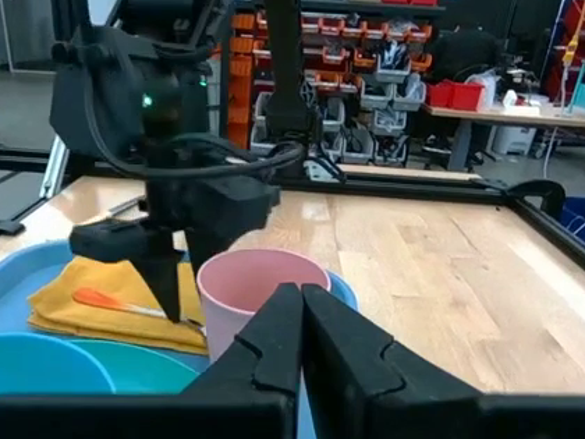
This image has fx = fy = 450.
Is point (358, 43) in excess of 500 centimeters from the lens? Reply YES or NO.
NO
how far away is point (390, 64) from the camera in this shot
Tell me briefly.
The camera sees point (390, 64) at a depth of 233.8 centimeters.
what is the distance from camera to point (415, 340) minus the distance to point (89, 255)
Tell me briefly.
With point (89, 255) set to zero depth, point (415, 340) sits at 13.0 centimeters.
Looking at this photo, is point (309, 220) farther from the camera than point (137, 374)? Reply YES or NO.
YES
